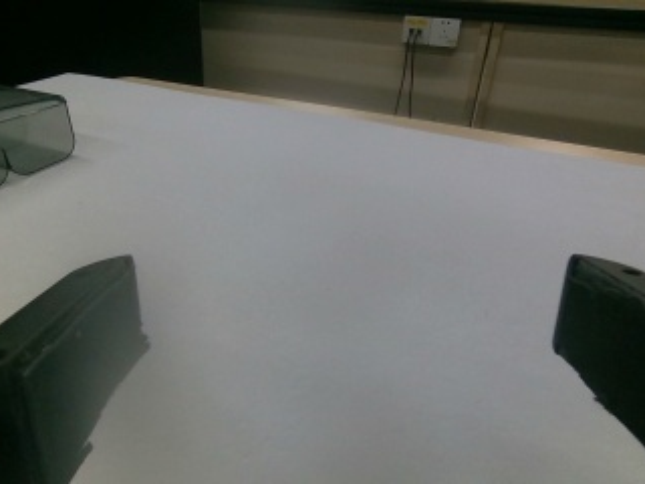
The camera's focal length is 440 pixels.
Pixel (430, 412) sits 16.7 cm from the camera.
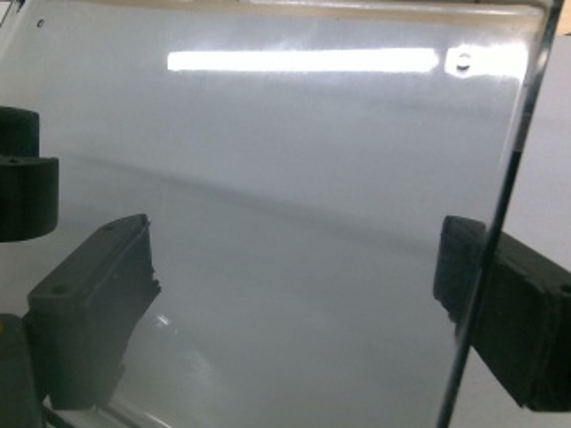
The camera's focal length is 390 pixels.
Pixel (256, 270) sits 16.1 cm from the camera.
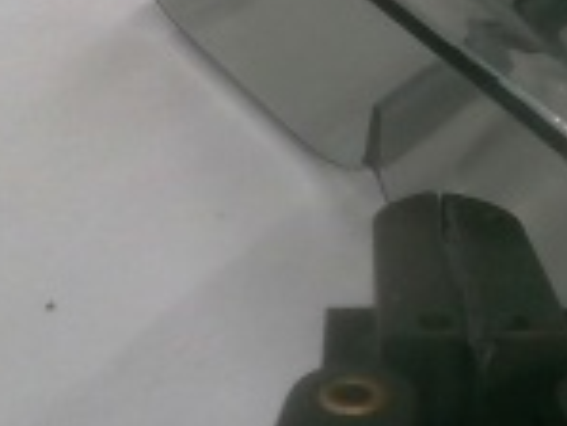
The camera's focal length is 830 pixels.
Pixel (135, 325) sits 12.4 cm from the camera.
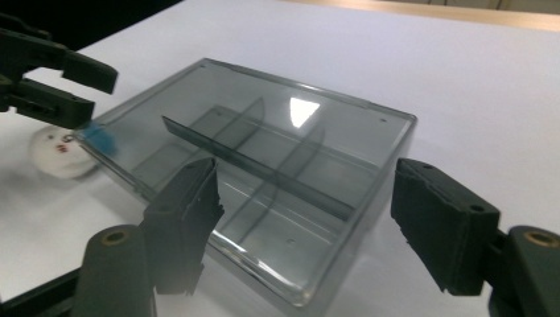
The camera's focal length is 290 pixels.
Pixel (427, 87) sits 26.2 cm from the camera.
